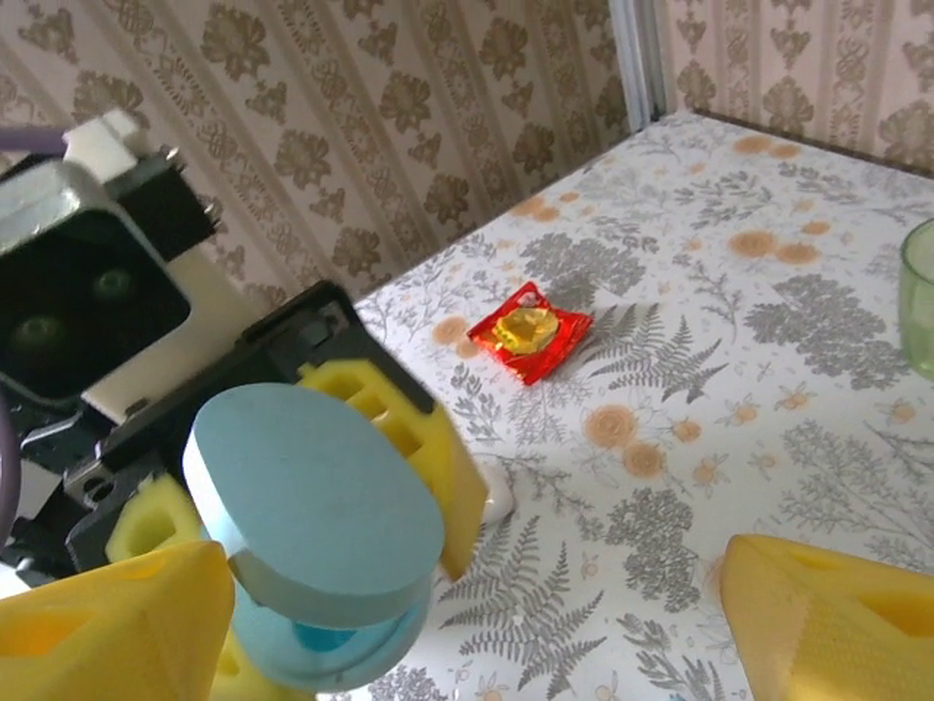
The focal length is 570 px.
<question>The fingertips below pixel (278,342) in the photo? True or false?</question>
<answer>True</answer>
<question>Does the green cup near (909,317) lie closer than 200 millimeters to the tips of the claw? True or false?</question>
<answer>False</answer>
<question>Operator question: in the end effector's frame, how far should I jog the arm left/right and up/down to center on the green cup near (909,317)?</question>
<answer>Right by 284 millimeters and down by 63 millimeters</answer>
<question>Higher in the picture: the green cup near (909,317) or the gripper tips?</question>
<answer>The green cup near (909,317)</answer>
